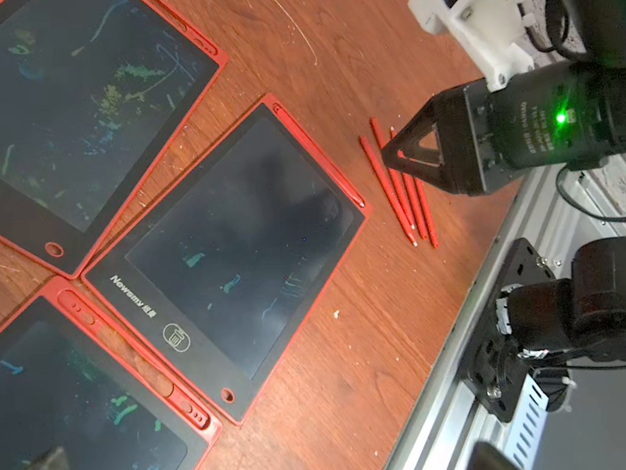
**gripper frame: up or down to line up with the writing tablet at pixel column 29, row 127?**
up

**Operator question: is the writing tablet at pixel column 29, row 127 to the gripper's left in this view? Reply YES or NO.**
YES

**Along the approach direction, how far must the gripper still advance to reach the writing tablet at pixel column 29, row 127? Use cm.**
20.3 centimeters

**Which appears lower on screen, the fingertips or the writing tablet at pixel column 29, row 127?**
the fingertips

